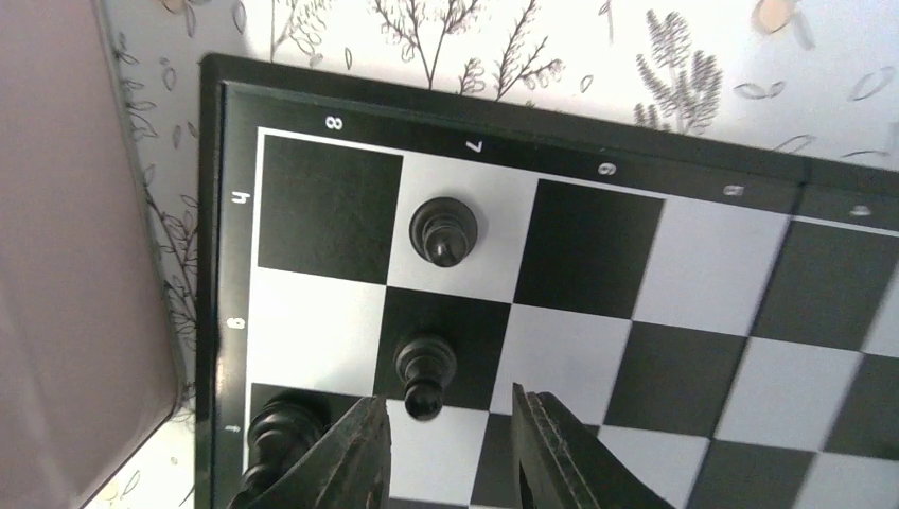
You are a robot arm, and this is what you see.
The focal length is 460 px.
What is the depth gap between the gripper fingertips and the board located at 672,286, along the approach direction only? Give it in cm. Write numbers in words.
Three centimetres.
Distance between end-effector fingertips and the partly hidden black pawn located at 425,357? Give it in cm. Write numbers in words.
Two centimetres.
In the tool frame, what is the left/right and up/down move toward the board? Give it in cm. Write numbers in words.
Right five centimetres, up two centimetres.
